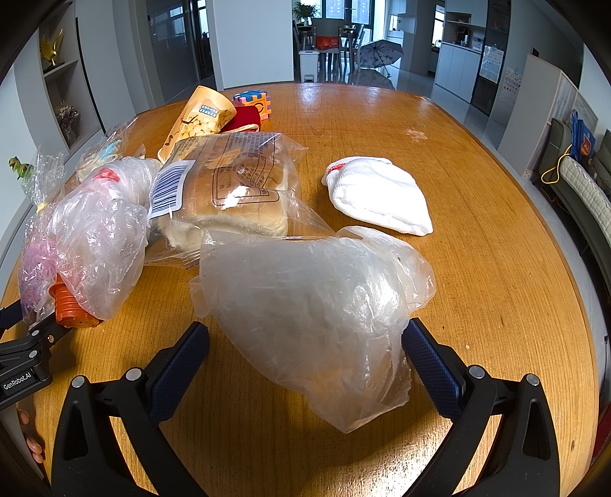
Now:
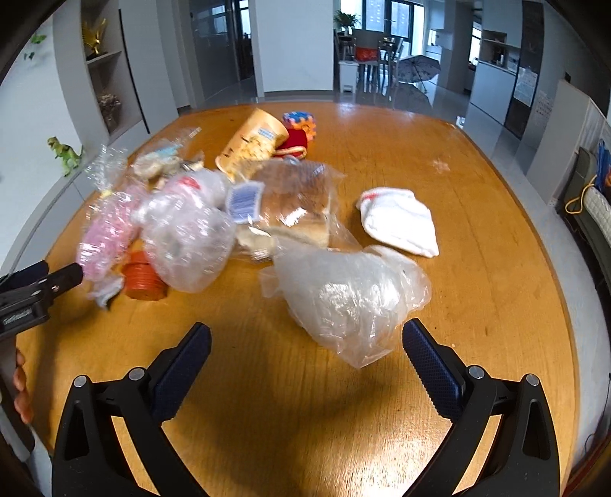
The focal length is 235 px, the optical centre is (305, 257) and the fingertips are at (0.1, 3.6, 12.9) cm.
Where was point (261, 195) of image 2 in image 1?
[187, 175]
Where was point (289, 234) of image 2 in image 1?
[230, 224]
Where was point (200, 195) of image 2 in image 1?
[119, 188]
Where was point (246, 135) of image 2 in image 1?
[186, 117]
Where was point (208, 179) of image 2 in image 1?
[131, 168]
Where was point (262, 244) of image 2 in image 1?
[196, 242]
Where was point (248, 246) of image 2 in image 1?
[180, 247]
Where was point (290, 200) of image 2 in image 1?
[226, 177]
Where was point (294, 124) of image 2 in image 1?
[246, 102]
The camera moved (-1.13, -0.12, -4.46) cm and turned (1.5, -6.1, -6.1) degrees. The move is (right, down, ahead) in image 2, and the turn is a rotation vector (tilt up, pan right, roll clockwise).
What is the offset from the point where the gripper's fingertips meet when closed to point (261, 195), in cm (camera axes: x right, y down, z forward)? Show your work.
Match in image 1: (187, 175)
Lens distortion: too large to triangulate
Depth by eye ≈ 15.1 cm
Right of the camera ≈ -2.9 cm
Down from the camera ≈ -4.2 cm
From the fingertips = (right, down, depth) - fingertips = (-2.9, -4.2, 15.1) - (0.1, 3.6, 12.9) = (-3.0, -7.8, 2.2) cm
Between the fingers? no
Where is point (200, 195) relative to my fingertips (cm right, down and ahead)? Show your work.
Match in image 1: (119, 188)
Lens distortion: too large to triangulate
Depth by eye ≈ 13.9 cm
Right of the camera ≈ -6.8 cm
Down from the camera ≈ -4.1 cm
From the fingertips = (right, down, depth) - fingertips = (-6.8, -4.1, 13.9) - (0.1, 3.6, 12.9) = (-6.9, -7.7, 1.0) cm
Between the fingers? no
